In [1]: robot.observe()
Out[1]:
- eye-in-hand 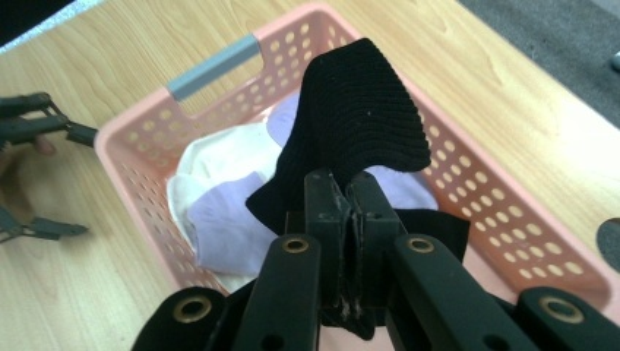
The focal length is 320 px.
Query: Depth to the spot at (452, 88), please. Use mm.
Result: 322 mm.
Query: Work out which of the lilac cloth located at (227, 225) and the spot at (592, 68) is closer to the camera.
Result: The lilac cloth located at (227, 225).
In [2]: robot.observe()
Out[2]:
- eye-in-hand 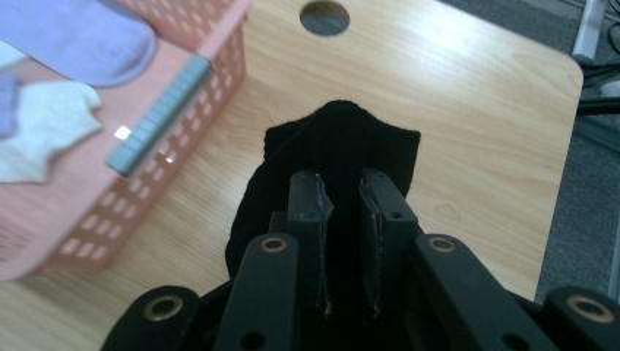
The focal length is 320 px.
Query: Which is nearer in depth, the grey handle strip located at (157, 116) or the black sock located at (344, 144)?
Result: The black sock.
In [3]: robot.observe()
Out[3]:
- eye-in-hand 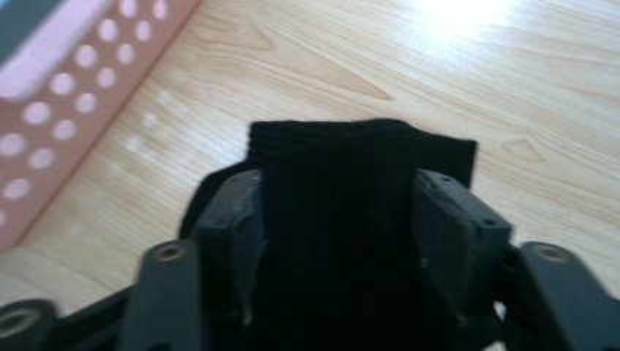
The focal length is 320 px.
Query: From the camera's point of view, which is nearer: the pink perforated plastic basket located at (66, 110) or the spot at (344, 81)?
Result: The pink perforated plastic basket located at (66, 110).
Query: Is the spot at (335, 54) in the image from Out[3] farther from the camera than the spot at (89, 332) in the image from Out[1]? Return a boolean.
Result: False
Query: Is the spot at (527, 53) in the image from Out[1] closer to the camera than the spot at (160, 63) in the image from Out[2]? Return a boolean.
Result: False
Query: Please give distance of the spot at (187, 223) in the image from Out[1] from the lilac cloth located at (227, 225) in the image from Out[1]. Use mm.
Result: 32 mm.
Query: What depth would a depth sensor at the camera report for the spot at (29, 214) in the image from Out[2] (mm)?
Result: 224 mm.
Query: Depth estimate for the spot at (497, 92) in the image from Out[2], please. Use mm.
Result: 293 mm.
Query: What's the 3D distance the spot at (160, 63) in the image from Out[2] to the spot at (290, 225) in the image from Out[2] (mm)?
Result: 259 mm.
